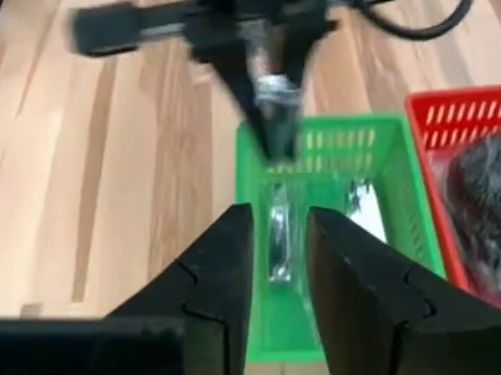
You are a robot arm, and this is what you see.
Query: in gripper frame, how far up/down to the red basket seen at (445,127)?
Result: 56 millimetres down
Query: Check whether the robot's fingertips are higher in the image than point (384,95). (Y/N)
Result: N
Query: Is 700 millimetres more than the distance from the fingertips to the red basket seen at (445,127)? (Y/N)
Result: Y
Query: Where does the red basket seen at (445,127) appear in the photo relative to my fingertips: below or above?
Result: above
